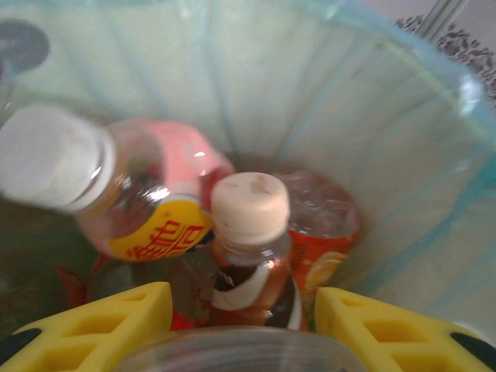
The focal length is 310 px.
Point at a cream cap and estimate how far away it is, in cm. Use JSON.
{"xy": [250, 201], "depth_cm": 11.6}
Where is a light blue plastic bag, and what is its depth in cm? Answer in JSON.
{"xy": [293, 84], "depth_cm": 18.6}
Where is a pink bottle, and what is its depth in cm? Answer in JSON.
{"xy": [135, 180], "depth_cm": 11.5}
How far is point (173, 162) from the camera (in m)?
0.12
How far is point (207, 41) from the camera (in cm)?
17.8
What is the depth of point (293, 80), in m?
0.18
